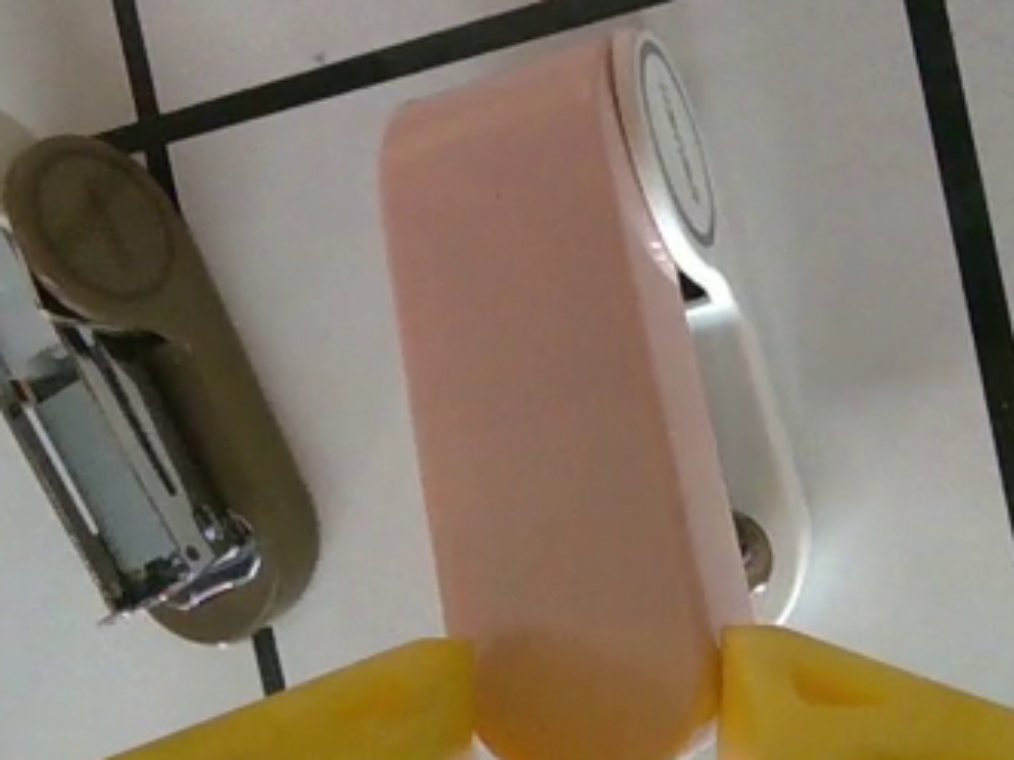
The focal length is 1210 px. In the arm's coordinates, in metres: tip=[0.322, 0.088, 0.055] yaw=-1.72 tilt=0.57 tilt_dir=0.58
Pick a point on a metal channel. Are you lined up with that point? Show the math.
Metal channel: pixel (96, 421)
Spot straight below the gripper: (608, 682)
Gap right in the picture: about -0.076 m
Gap up in the picture: about 0.013 m
Picture right, in the arm's axes = (cos(yaw), sin(yaw)) = (cos(-1.72), sin(-1.72)) = (-0.149, -0.989)
Picture up, in the arm's axes = (-sin(yaw), cos(yaw)) = (0.989, -0.149)
Move = gap right * picture right + gap up * picture up = -0.076 * (-0.149, -0.989) + 0.013 * (0.989, -0.149) = (0.024, 0.073) m
Target = tip + move = (0.322, 0.088) + (0.024, 0.073) = (0.346, 0.161) m
Length of the move = sqrt(0.024^2 + 0.073^2) = 0.077 m
Lined up (within 0.02 m)? 0.077 >= 0.02, so no
